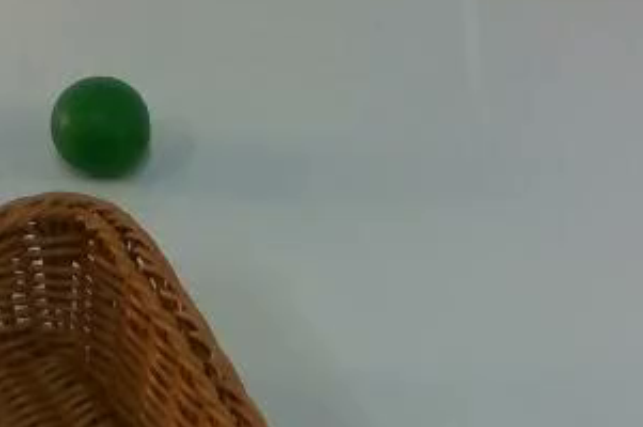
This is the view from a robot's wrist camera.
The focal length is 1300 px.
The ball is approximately 0.04 m in width.
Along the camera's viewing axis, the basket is 0.42 m out.
